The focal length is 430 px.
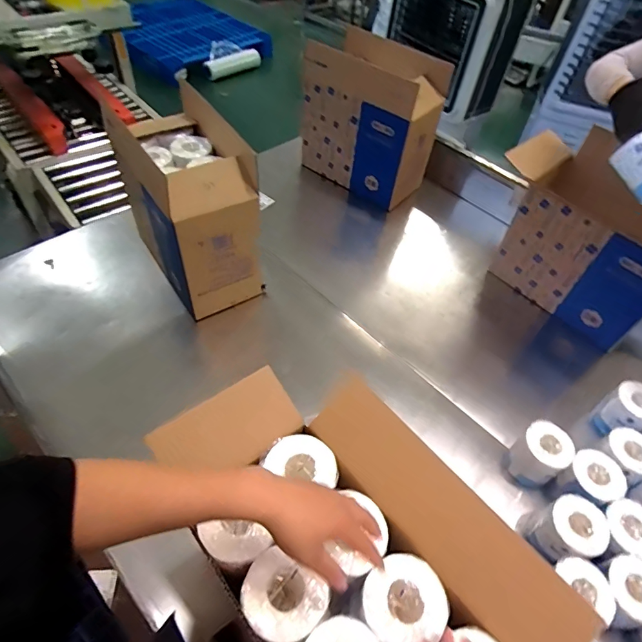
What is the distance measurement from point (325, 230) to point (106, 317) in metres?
0.85

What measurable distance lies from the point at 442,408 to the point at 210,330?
0.64 m

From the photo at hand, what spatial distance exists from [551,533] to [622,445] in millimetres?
271

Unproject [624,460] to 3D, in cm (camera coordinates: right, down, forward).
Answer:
(63.3, 28.9, 90.3)

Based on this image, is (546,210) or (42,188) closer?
(546,210)

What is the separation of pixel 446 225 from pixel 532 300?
2.562 feet

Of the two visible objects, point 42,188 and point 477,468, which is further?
point 42,188

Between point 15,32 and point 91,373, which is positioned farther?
point 15,32

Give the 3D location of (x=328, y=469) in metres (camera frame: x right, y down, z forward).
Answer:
(0.011, 0.201, 0.594)

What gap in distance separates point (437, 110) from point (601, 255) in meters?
0.65

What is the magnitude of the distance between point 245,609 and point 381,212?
4.468ft

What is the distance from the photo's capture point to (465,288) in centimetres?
137.1

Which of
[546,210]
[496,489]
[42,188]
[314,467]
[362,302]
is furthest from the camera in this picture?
[42,188]

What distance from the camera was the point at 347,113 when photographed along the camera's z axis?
1.44m

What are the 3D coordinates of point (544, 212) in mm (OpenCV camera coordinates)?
(582, -283, 1117)

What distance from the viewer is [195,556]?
0.84 m

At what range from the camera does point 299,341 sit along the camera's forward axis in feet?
3.95

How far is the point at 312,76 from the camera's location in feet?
4.62

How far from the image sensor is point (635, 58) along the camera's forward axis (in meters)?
0.97

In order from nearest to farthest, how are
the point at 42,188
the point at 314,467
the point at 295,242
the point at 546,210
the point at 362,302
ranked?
the point at 314,467 → the point at 546,210 → the point at 362,302 → the point at 295,242 → the point at 42,188

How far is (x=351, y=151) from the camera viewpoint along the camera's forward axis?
58.94 inches

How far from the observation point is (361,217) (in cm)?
164.3

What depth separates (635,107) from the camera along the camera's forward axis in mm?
831
